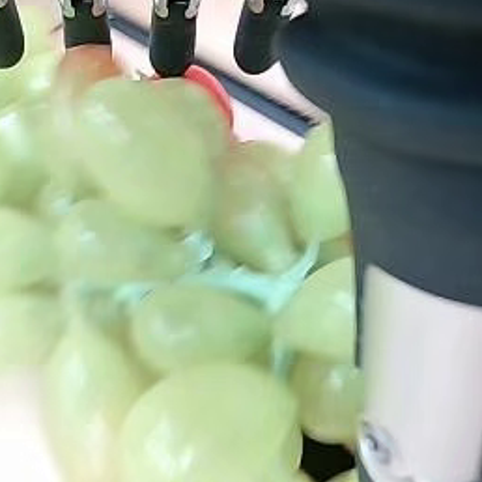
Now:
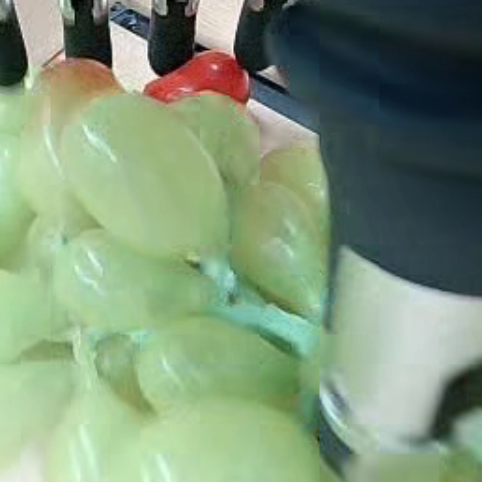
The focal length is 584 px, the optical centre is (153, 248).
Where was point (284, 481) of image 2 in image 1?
[256, 409]
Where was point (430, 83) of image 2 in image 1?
on the gripper
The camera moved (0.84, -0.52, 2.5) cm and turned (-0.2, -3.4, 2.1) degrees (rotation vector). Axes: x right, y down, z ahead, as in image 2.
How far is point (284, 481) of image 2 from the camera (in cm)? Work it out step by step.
In image 1: (256, 409)
Lens distortion: small
Corrected for the turn = (256, 409) rotated by (0.2, 3.4, -2.1) degrees = (298, 404)
Parallax in y = 404 - 481 = -77 px
Pixels from centre = 404 - 248 = 156 px
Depth = (focal length · move down - pixels from centre · move ahead) / parallax = (584 · (-0.52) - 156 · 2.5) / (-77) = (-303.68 - 390) / (-77) = -693.68 / (-77) = 9.0 cm
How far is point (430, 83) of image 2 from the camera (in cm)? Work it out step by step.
In image 1: it moves with the camera, so can't triangulate
Depth ≈ 4.9 cm
